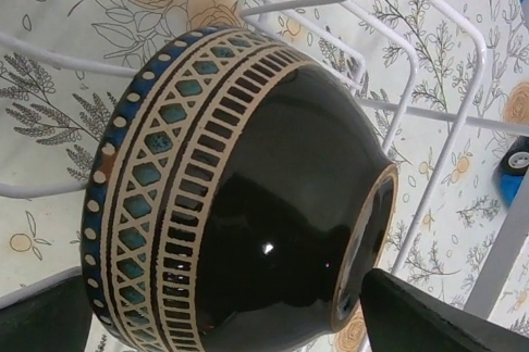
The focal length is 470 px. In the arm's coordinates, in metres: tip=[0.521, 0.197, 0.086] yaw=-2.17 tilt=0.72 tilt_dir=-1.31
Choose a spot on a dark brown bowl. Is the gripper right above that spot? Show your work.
Dark brown bowl: pixel (253, 203)
Going straight down, the gripper lands at: (226, 277)
Offset right in the image ≈ -0.009 m (as if seen from straight overhead; perspective puts the point's pixel right of the landing spot)
Offset up in the image ≈ 0.034 m
Image right, in the arm's axes = (cos(yaw), sin(yaw)) = (cos(-2.17), sin(-2.17)) = (-0.564, -0.826)
Image up, in the arm's axes = (-sin(yaw), cos(yaw)) = (0.826, -0.564)
Move = offset right × image right + offset up × image up = -0.009 × (-0.564, -0.826) + 0.034 × (0.826, -0.564) = (0.033, -0.012) m
Goal = tip + move = (0.521, 0.197) + (0.033, -0.012) = (0.554, 0.185) m
Length of the move = √(0.033² + (-0.012)²) = 0.035 m
Lined up (within 0.02 m)? 0.035 ≥ 0.02, so no
